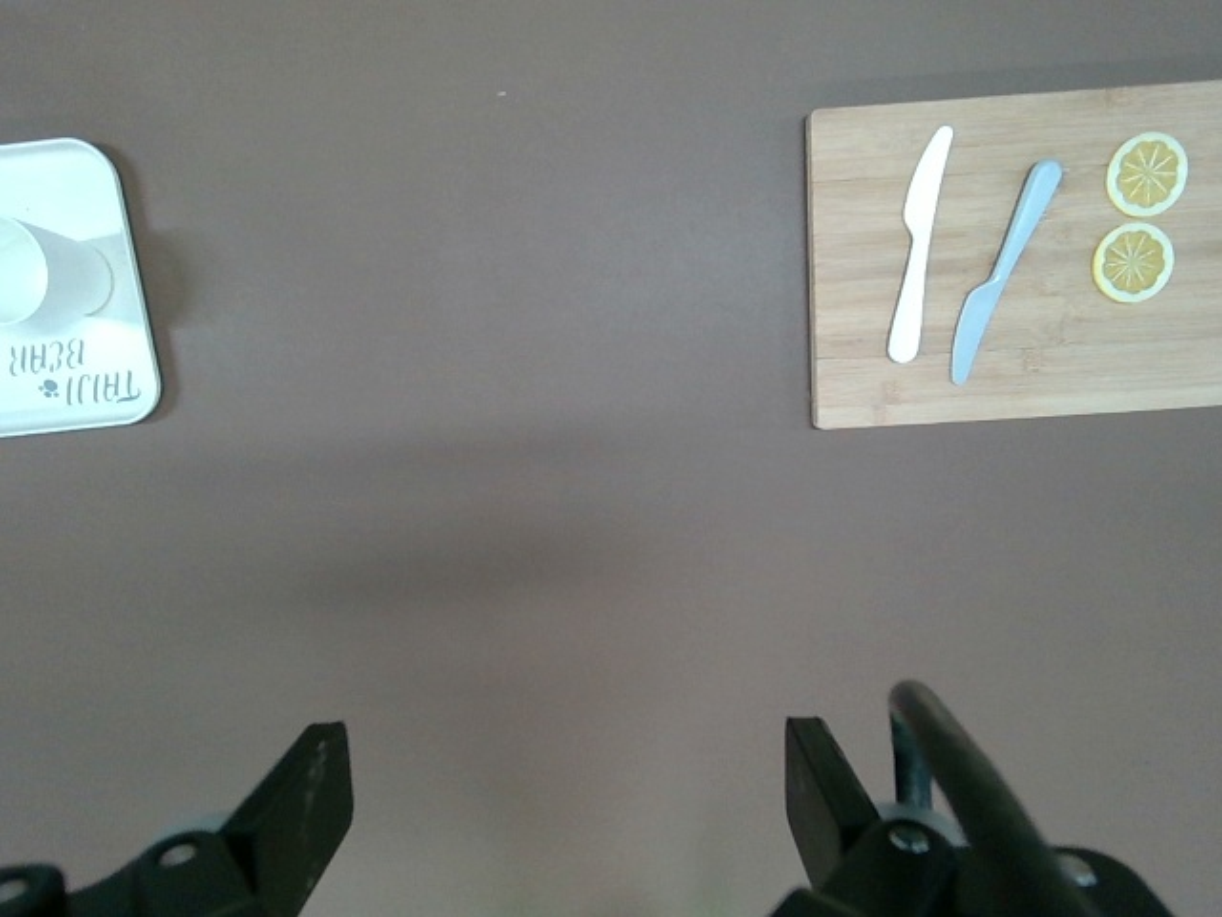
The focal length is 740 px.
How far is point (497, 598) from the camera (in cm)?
62.5
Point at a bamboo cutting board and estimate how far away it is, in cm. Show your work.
Pixel: (1054, 344)
Endpoints: (1008, 96), (1027, 416)
Span in the image = √((1027 - 1008)² + (416 - 96)²) = 321 px
Real span ≈ 24.2 cm
Distance = focal length · real span / span in the image = 740 · 24.2 / 321 = 55.8 cm
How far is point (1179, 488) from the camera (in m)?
0.60
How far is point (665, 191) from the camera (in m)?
0.57
